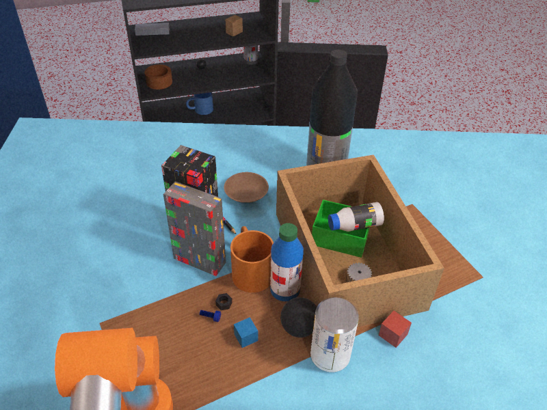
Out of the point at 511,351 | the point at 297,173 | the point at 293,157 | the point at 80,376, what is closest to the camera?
the point at 80,376

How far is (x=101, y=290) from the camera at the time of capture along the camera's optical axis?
3.379 feet

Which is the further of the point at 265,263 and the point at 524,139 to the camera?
the point at 524,139

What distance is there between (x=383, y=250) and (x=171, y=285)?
41.3 cm

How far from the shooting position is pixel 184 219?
3.226ft

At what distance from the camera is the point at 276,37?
81.86 inches

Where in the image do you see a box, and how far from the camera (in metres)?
[195,227], 0.986 metres

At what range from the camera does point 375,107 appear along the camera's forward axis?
8.283 ft

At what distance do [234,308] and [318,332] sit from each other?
20.2 centimetres

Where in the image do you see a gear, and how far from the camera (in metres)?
(357, 272), 1.041 metres

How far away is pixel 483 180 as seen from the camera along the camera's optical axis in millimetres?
1263

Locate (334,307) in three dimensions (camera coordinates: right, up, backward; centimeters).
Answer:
(9.4, -15.6, -86.5)

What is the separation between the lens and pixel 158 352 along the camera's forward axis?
0.792 meters

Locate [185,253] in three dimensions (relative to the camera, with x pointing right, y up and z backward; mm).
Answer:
(-164, -90, -1053)

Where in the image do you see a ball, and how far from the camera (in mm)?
(298, 317), 924 mm

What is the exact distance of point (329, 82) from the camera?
1054mm

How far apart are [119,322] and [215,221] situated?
24.3 centimetres

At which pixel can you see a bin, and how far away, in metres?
(336, 238), 1.077 metres

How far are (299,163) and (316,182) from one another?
0.178 metres

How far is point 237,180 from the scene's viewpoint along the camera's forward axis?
1.234 metres

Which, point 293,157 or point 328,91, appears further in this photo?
point 293,157
